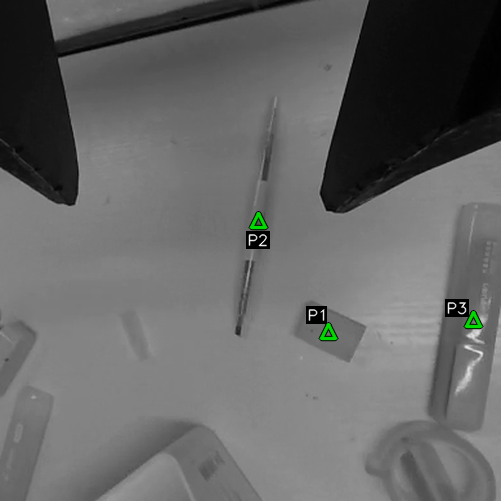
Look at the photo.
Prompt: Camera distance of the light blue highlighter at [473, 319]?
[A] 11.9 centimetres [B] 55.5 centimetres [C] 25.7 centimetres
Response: C

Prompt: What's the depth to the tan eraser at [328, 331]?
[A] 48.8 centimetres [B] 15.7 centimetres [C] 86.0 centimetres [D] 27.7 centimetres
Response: D

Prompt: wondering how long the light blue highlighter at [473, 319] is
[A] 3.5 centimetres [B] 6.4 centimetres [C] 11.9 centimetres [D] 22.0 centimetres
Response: C

